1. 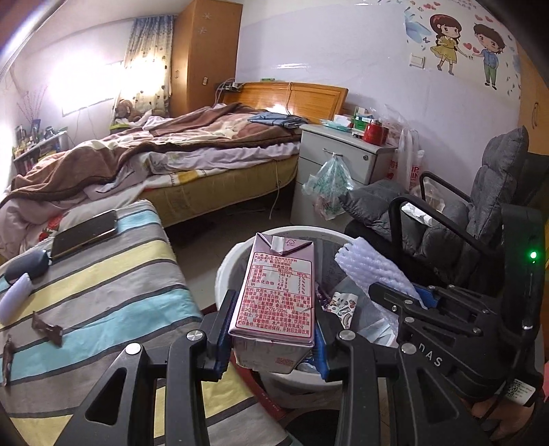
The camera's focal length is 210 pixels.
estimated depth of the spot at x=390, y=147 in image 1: 0.773 meters
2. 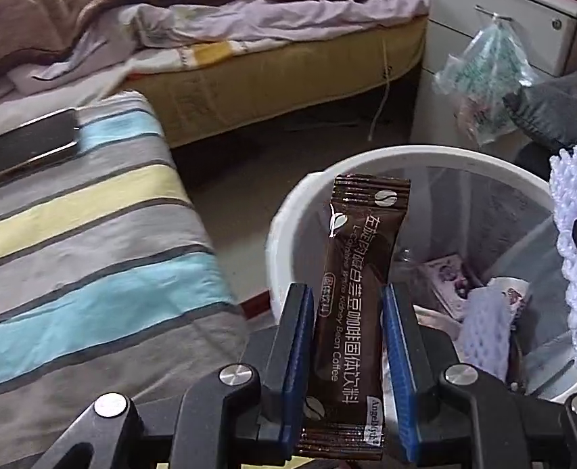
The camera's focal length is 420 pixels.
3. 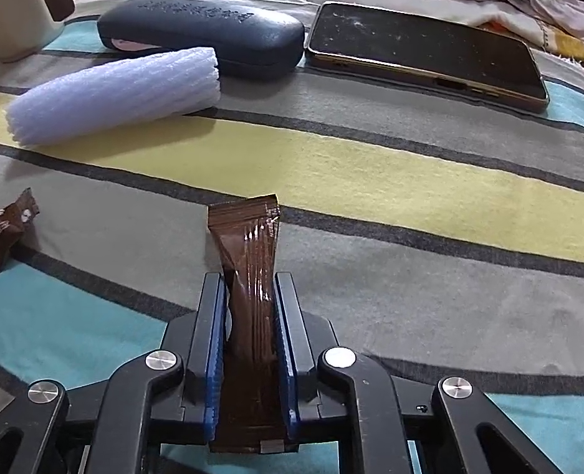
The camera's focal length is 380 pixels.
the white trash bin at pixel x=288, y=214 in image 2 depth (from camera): 0.274 meters
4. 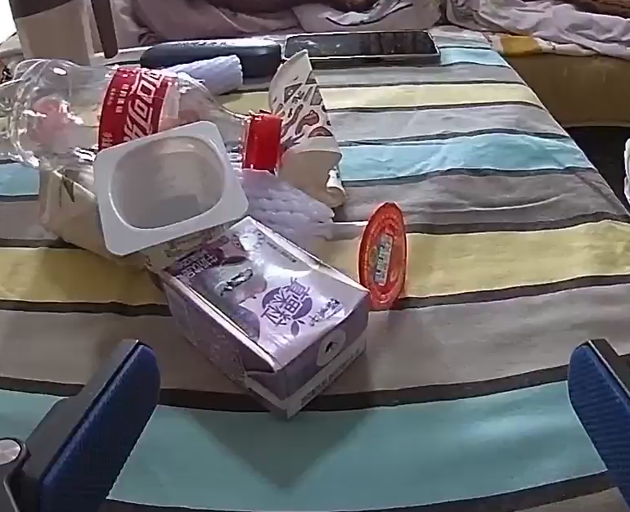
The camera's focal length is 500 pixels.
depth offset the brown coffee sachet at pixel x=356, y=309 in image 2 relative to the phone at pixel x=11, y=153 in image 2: -0.217 meters
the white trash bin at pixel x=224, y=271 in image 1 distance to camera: 0.249 meters
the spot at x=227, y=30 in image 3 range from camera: 0.186 meters
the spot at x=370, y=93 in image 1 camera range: 0.923 meters
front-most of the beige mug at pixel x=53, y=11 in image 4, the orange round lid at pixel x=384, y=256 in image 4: The orange round lid
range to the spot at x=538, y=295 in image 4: 0.219 meters
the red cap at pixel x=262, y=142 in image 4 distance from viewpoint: 0.248 meters
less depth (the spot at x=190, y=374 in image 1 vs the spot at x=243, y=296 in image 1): The spot at x=190, y=374 in image 1
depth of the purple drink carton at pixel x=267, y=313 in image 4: 0.179 meters
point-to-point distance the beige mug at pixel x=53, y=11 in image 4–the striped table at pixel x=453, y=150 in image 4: 0.402 meters
